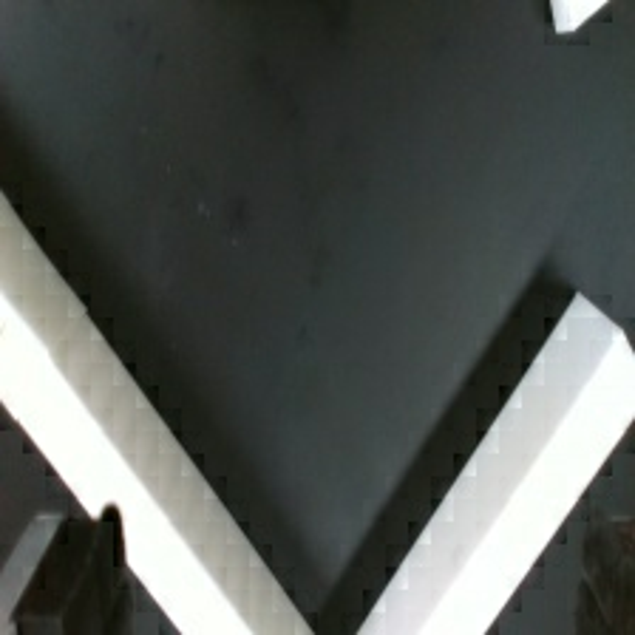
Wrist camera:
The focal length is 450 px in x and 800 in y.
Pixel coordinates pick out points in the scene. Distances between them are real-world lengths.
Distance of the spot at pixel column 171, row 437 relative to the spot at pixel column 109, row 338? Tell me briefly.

About 36 mm.

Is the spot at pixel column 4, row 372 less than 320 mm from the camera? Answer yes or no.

Yes

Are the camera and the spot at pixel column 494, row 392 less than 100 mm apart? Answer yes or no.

No

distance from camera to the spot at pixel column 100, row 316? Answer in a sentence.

That's 192 mm.

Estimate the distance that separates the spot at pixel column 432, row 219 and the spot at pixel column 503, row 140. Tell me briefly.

Close to 34 mm.

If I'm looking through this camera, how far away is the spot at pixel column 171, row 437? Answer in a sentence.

It's 200 mm away.

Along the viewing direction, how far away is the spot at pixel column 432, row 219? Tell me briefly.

Estimated at 190 mm.

